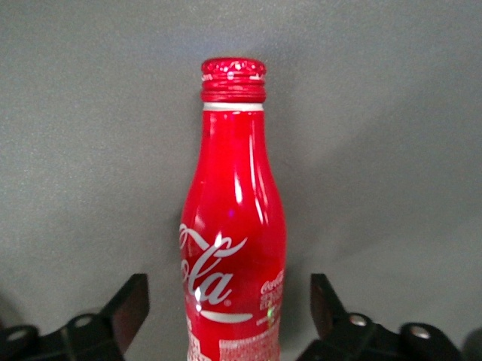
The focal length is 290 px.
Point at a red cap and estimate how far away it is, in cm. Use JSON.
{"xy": [233, 77], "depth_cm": 11.5}
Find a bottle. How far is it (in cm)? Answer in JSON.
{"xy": [234, 203], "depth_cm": 11.5}
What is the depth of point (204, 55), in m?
0.15
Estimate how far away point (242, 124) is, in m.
0.12
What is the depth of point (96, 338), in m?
0.09
